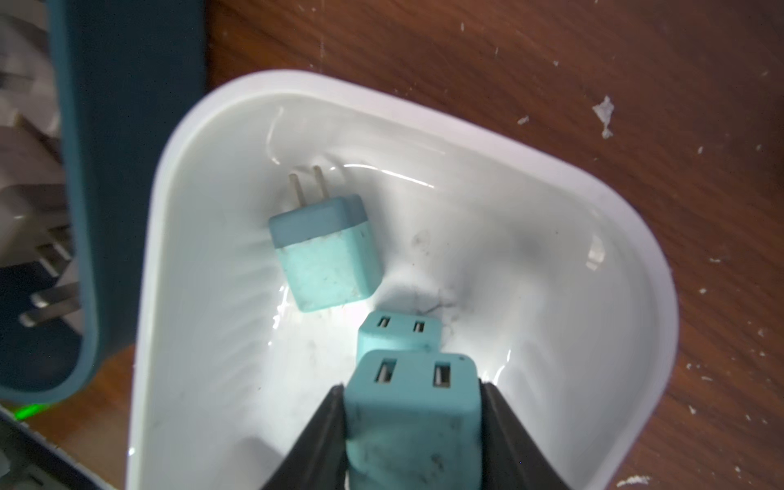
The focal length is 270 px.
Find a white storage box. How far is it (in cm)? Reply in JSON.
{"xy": [515, 249], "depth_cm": 13.9}
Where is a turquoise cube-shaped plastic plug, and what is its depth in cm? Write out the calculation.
Position in the image: (412, 400)
Endpoints: (346, 420), (481, 420)
Span in pixels = 481 - 346 = 135 px
True span ≈ 3.7 cm
Depth = focal length · true span / span in pixels = 270 · 3.7 / 135 = 7.4 cm
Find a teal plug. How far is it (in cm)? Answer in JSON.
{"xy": [322, 235], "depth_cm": 12.5}
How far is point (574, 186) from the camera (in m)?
0.073
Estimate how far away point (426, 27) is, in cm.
12.6
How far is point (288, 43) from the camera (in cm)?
13.7
